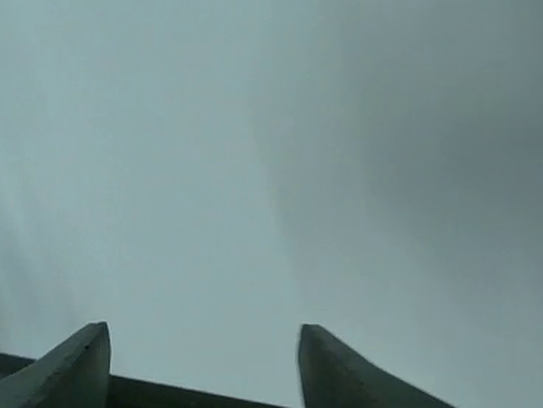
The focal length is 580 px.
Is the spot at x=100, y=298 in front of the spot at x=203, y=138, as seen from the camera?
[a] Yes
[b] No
[b] No
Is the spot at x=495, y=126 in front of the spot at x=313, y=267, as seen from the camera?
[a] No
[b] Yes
[b] Yes
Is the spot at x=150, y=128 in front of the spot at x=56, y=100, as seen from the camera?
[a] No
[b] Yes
[b] Yes
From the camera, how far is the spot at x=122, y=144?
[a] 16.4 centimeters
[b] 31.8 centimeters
[b] 31.8 centimeters
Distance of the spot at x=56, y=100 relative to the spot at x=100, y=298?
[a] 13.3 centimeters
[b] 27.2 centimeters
[a] 13.3 centimeters
